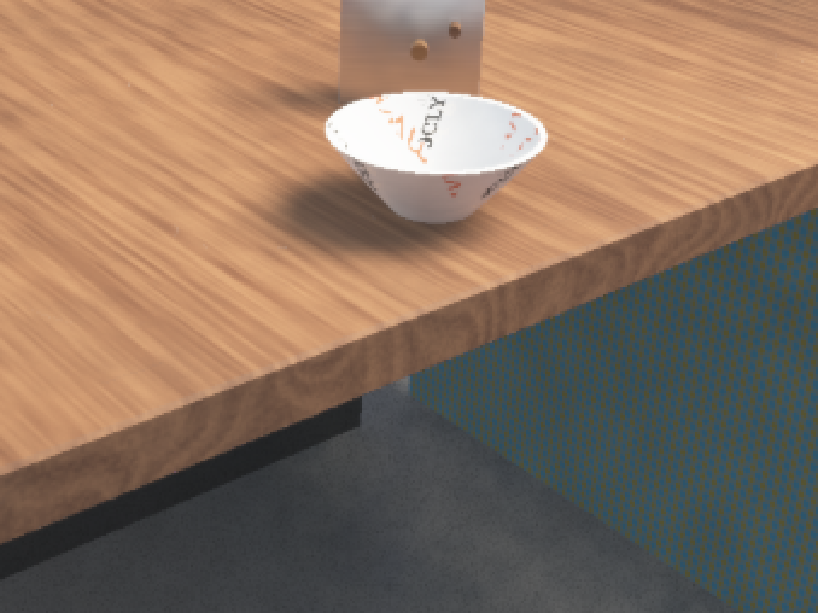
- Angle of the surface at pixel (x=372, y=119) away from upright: 37 degrees
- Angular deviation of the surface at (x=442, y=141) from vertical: 40 degrees
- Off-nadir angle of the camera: 62 degrees
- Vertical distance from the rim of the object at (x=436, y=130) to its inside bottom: 3.3 cm
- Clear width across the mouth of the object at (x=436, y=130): 9.4 cm
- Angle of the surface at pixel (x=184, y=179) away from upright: 90 degrees
